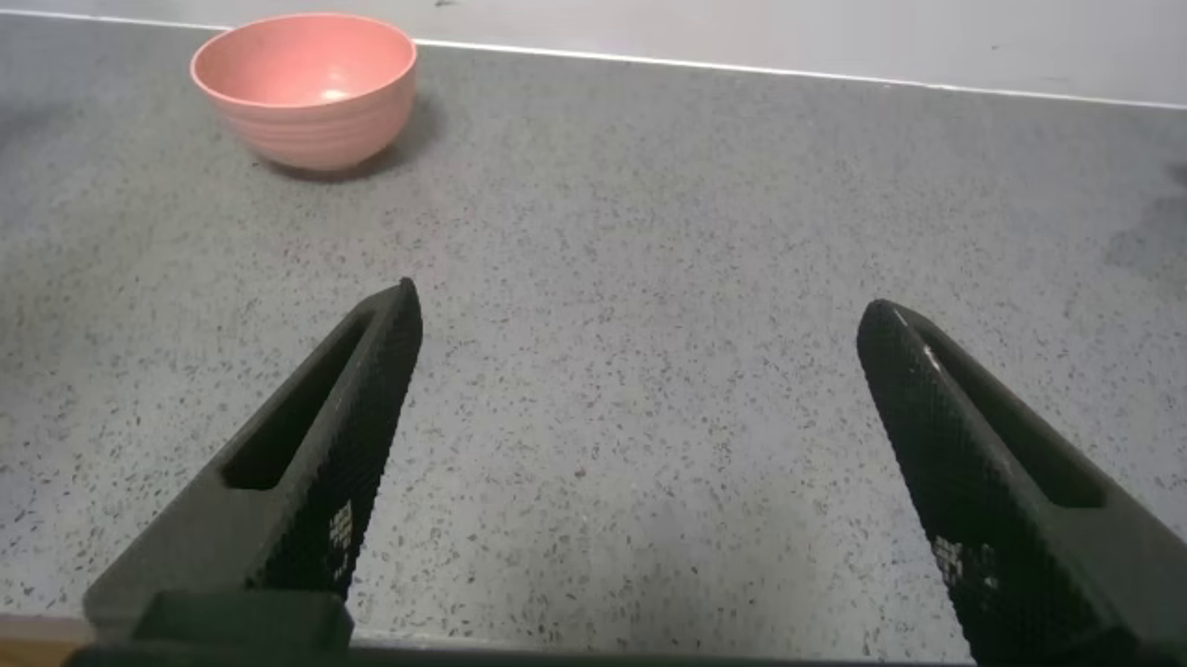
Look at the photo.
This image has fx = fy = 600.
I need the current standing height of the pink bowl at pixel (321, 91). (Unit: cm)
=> Around 7.1 centimeters.
